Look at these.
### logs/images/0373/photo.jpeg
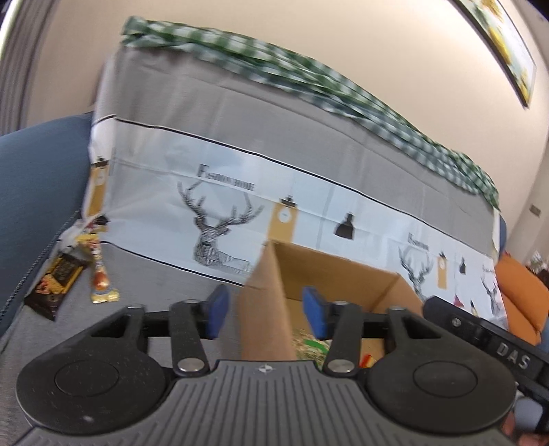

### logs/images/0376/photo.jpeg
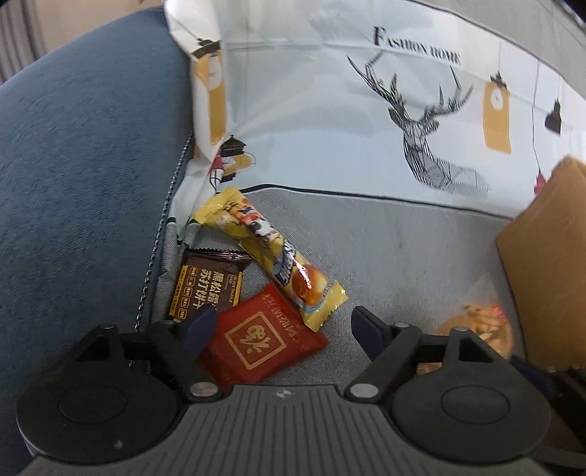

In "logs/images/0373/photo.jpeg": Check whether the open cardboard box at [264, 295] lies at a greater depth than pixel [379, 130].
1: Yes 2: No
2

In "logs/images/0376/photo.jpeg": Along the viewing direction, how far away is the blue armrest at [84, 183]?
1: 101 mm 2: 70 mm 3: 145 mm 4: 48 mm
1

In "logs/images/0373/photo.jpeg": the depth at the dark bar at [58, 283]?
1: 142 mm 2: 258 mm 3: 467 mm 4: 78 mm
2

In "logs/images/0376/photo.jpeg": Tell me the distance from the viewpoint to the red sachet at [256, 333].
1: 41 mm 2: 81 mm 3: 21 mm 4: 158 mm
4

